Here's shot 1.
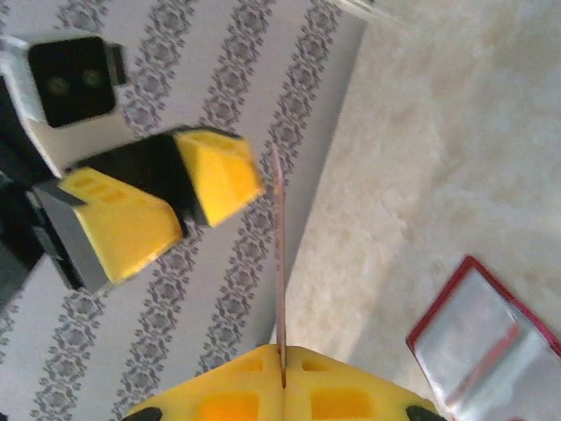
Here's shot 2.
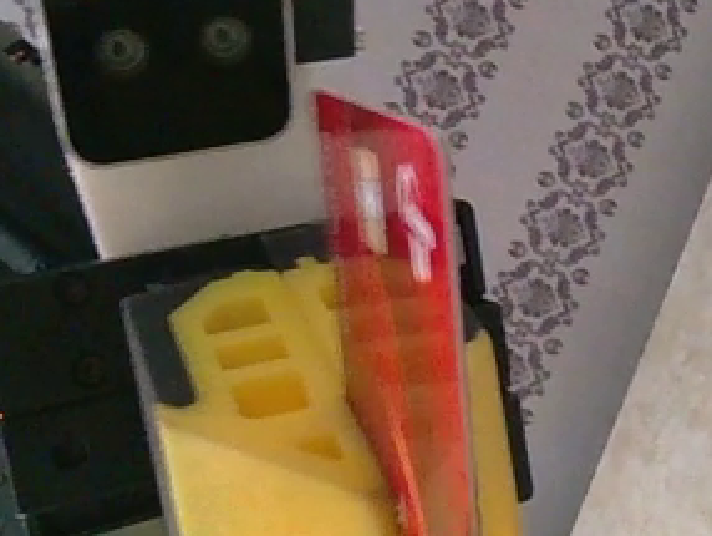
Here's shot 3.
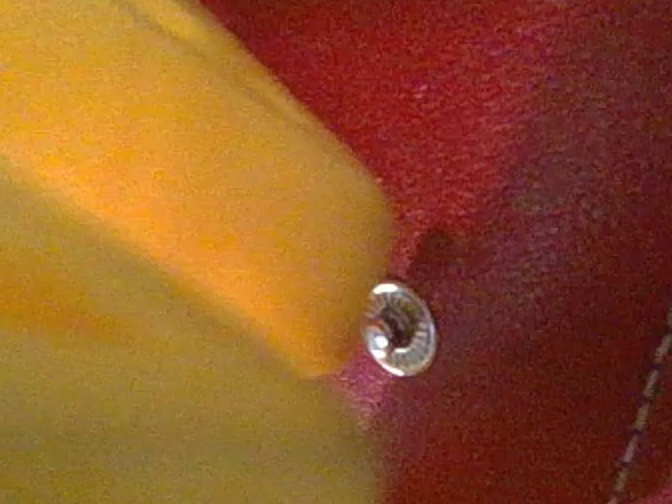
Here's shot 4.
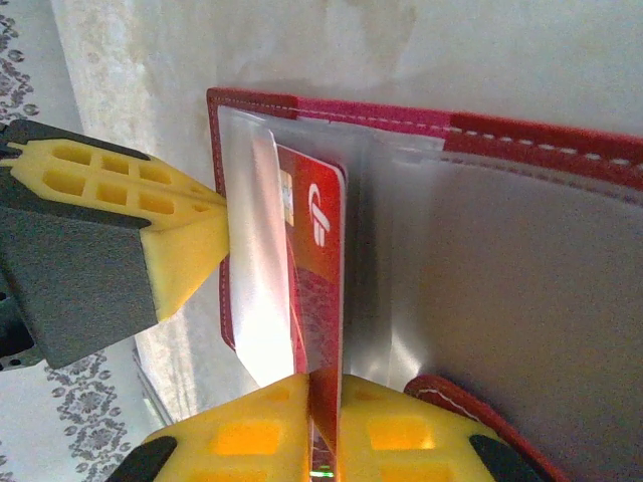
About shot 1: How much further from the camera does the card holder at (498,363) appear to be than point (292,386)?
19.4 centimetres, approximately.
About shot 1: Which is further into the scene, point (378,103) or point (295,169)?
Point (295,169) sits farther back.
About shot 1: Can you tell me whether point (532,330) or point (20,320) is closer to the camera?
Point (532,330), by the look of it.
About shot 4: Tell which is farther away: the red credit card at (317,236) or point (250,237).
Point (250,237) lies farther out.
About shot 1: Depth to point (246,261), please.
Approximately 76.1 centimetres.
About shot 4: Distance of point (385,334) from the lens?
Depth: 9.3 centimetres.
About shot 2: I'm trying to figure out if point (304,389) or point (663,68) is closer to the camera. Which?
Point (304,389) is closer.
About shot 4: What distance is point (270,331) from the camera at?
About 13.0 centimetres.
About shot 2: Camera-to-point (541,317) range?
Estimated at 76.8 centimetres.
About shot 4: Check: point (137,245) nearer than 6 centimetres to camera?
no
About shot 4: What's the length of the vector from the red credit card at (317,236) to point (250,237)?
Roughly 4.9 centimetres.
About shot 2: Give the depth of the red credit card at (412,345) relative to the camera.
It's 10.2 centimetres away.
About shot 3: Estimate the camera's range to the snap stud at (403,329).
About 7.0 centimetres from the camera.
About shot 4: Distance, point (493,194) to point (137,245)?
Approximately 8.8 centimetres.
